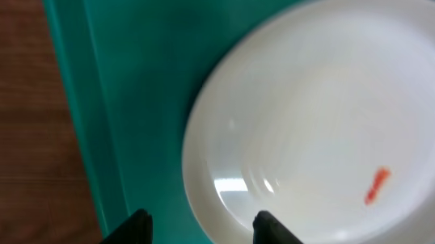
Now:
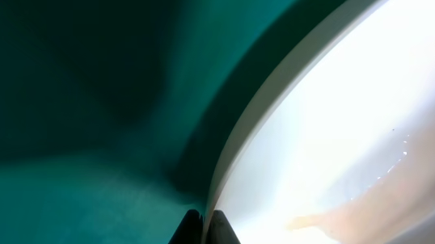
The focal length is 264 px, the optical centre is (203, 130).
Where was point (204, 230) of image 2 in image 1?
on the gripper
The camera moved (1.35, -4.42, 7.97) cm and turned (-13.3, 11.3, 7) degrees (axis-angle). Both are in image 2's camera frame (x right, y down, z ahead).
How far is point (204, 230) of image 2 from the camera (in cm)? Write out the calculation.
In image 1: it moves with the camera, so can't triangulate
Estimated depth ≈ 9.2 cm
